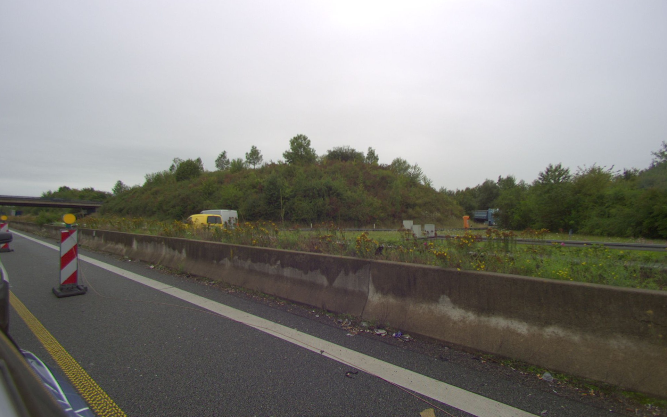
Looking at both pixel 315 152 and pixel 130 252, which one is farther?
pixel 315 152

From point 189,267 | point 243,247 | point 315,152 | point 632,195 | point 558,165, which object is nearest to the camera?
point 243,247

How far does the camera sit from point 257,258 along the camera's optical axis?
656cm

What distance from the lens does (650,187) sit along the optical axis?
2746 cm

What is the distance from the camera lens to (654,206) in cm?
2562

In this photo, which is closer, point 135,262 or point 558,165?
point 135,262

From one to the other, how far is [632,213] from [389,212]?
1357 inches

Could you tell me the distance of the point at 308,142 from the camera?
77.7m

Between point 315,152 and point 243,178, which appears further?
point 315,152

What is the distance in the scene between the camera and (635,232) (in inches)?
1095

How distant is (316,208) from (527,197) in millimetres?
30322

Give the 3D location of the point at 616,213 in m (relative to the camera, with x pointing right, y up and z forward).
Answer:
(23.51, -0.50, 28.25)

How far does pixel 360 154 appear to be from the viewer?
79162 mm

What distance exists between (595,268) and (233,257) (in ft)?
19.5

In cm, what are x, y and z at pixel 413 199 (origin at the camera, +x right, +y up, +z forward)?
(1637, 144, 6619)

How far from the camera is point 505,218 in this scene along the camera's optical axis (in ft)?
150

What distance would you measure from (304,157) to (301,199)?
19.8 metres

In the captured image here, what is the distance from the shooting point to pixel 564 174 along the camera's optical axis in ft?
121

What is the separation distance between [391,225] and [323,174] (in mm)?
17825

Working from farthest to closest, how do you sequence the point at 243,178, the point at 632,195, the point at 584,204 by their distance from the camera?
1. the point at 243,178
2. the point at 584,204
3. the point at 632,195

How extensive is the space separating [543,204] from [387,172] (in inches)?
1418

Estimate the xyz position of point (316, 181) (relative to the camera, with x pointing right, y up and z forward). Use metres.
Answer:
(-2.29, 4.87, 67.86)

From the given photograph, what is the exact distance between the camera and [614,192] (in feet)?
101
